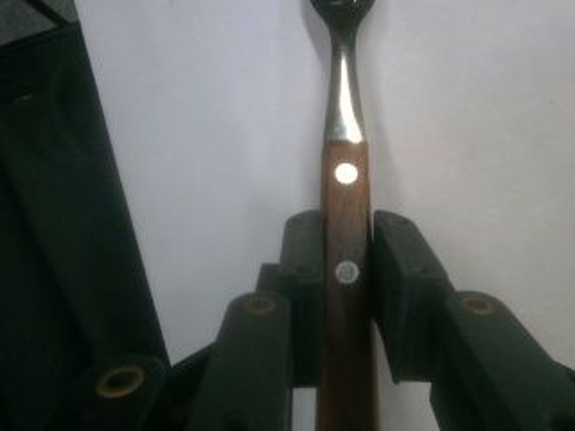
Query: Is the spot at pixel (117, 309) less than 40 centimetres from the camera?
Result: Yes
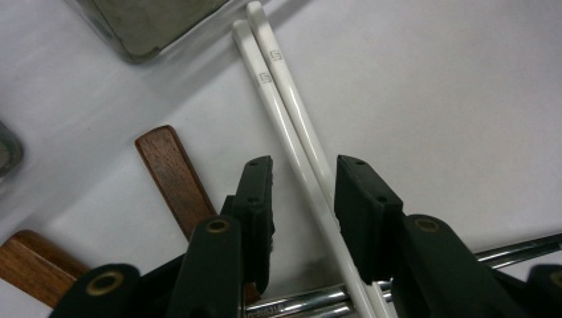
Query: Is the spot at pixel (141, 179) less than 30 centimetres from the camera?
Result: Yes
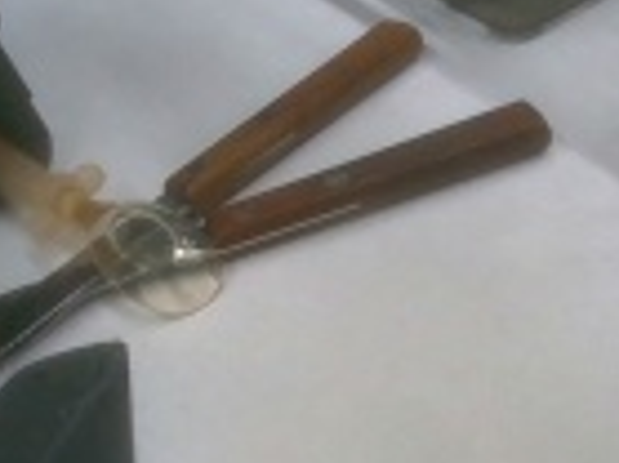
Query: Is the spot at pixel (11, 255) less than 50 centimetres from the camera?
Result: Yes
